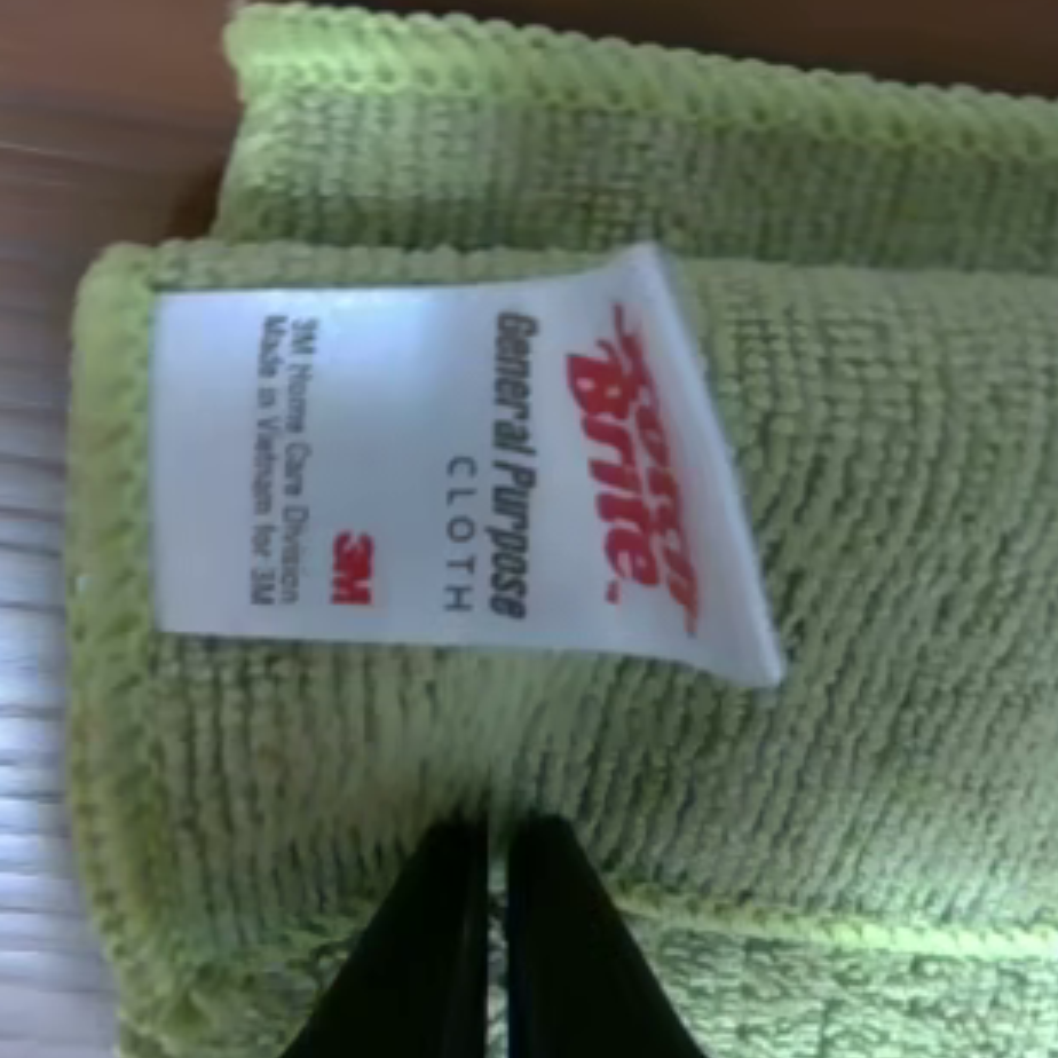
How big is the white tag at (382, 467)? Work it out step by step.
Physical size ≈ 4.2 cm
Endpoints: (152, 467), (729, 467)
Size in pixels = 729 - 152 = 577 px
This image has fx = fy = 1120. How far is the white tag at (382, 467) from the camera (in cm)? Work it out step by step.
Depth = focal length * physical size / size in pixels = 1120 * 4.2 / 577 = 8.2 cm
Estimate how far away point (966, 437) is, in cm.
8.5
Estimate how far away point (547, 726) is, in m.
0.09
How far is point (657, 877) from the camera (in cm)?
9.3
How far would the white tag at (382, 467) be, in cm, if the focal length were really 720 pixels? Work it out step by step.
Depth = focal length * physical size / size in pixels = 720 * 4.2 / 577 = 5.2 cm
